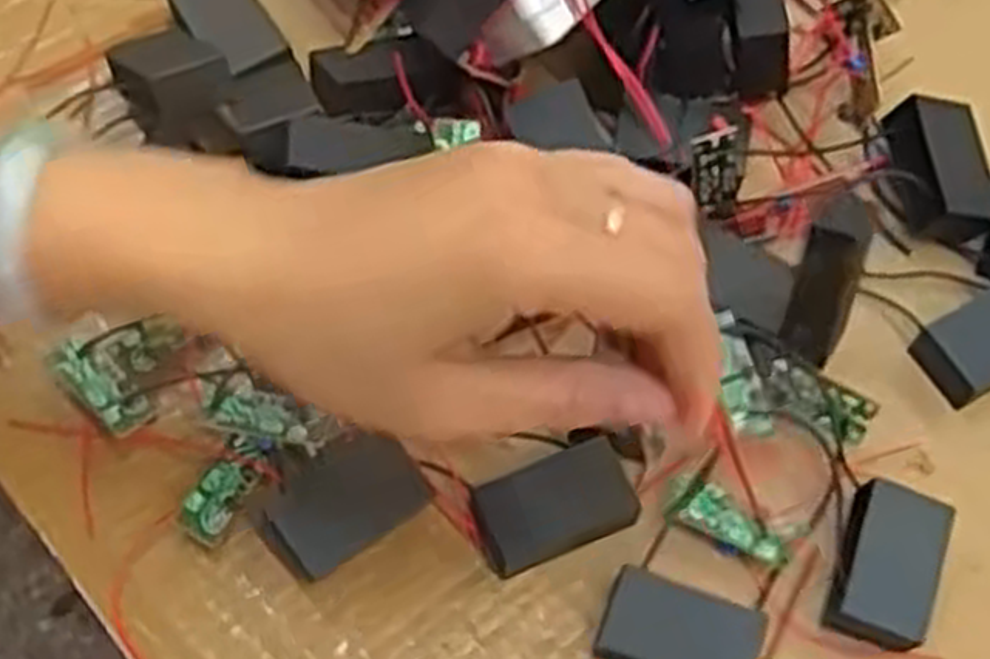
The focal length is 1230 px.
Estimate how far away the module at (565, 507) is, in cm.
40.4
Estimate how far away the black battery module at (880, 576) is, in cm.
39.7
